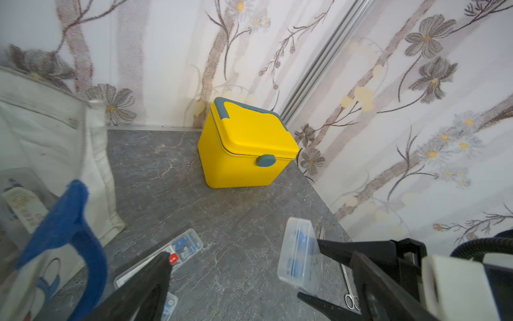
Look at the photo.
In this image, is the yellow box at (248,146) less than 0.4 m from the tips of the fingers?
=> yes
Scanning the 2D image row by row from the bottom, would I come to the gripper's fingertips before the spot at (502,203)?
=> yes
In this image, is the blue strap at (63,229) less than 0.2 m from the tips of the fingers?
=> yes
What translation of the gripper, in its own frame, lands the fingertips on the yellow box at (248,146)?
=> 0.024 m left, 0.052 m down, 0.267 m forward
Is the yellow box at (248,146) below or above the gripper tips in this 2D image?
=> above
